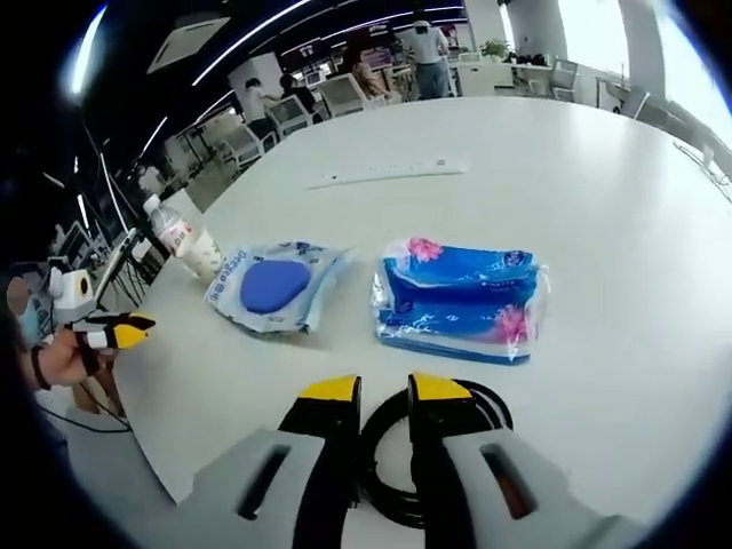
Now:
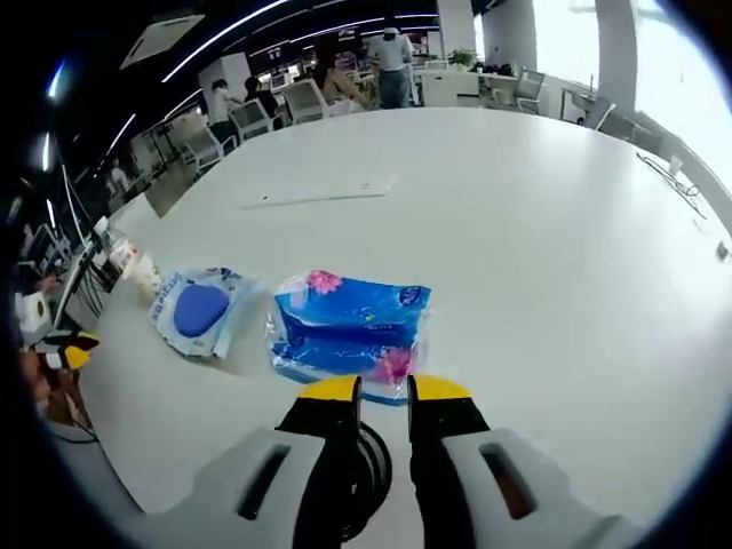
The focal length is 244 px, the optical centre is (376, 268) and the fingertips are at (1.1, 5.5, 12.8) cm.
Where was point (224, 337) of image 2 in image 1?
[316, 308]
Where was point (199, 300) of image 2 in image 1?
[272, 275]
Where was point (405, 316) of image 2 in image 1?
[524, 271]
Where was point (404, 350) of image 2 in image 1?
[518, 309]
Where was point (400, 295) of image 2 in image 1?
[505, 260]
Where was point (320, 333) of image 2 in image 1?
[434, 296]
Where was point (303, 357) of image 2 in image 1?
[421, 322]
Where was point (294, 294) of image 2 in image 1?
[398, 260]
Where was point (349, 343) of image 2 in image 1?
[464, 305]
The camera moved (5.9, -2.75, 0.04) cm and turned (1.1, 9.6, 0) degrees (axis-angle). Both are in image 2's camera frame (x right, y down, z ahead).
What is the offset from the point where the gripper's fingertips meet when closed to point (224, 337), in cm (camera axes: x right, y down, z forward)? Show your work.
Same point in image 1: (316, 308)
Lens distortion: too large to triangulate
Estimated depth ≈ 19.4 cm
Right of the camera ≈ -14.7 cm
Down from the camera ≈ 6.7 cm
From the fingertips = (right, down, depth) - fingertips = (-14.7, 6.7, 19.4) - (1.1, 5.5, 12.8) = (-15.8, 1.2, 6.6) cm
Would the fingertips close on that exact spot? no
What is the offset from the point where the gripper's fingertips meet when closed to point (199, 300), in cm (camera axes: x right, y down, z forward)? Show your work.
Same point in image 1: (272, 275)
Lens distortion: too large to triangulate
Estimated depth ≈ 24.8 cm
Right of the camera ≈ -22.6 cm
Down from the camera ≈ 4.1 cm
From the fingertips = (right, down, depth) - fingertips = (-22.6, 4.1, 24.8) - (1.1, 5.5, 12.8) = (-23.7, -1.4, 12.0) cm
Would the fingertips close on that exact spot? no
